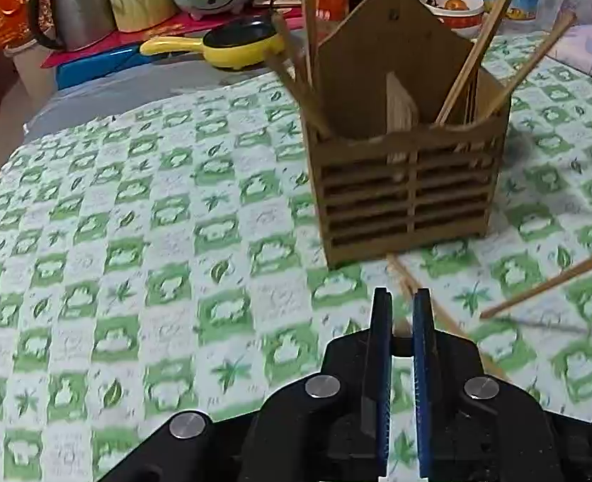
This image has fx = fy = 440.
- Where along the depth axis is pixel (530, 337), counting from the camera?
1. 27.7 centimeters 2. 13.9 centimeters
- 1. 27.7 centimeters
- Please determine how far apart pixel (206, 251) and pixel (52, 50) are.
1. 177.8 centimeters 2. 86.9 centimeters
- 2. 86.9 centimeters
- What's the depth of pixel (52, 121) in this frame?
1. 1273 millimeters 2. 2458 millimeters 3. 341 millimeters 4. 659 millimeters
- 4. 659 millimeters
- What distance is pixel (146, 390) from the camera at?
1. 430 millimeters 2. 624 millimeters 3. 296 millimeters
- 3. 296 millimeters
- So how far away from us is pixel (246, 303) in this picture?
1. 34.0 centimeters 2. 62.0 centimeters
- 1. 34.0 centimeters
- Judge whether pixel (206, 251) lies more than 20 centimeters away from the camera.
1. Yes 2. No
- 1. Yes
